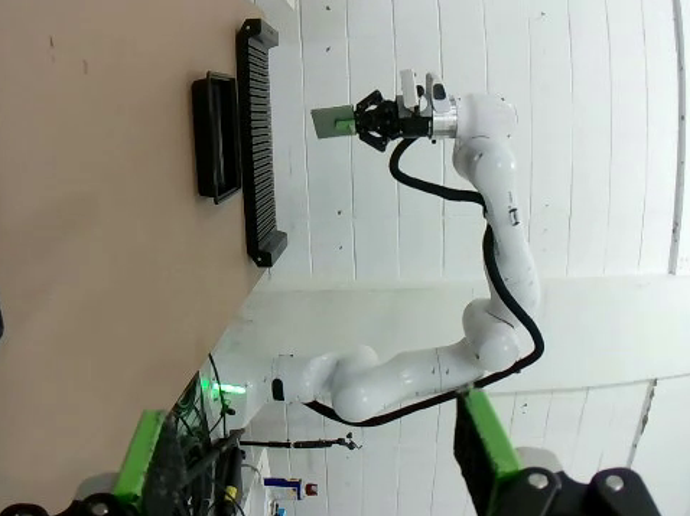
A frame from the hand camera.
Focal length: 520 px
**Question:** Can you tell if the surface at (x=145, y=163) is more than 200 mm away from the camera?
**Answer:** Yes

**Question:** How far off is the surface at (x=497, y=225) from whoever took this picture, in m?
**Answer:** 0.951

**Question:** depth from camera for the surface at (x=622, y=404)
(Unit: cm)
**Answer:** 229.2

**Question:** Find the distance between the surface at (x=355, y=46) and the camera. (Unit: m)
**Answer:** 1.983

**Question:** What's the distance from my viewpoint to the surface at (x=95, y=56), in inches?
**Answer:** 16.5

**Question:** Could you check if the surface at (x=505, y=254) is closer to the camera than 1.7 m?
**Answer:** Yes

